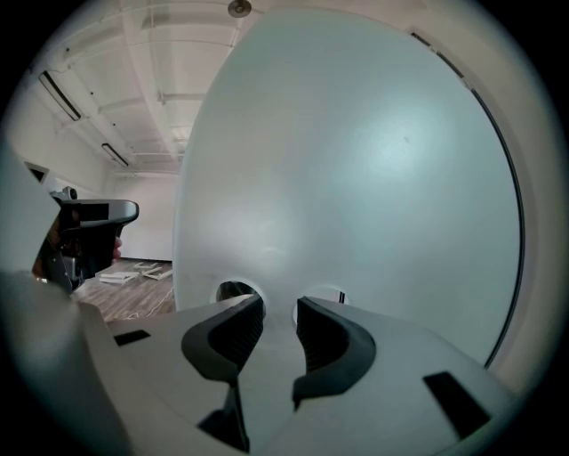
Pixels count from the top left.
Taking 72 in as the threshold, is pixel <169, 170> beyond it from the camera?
yep

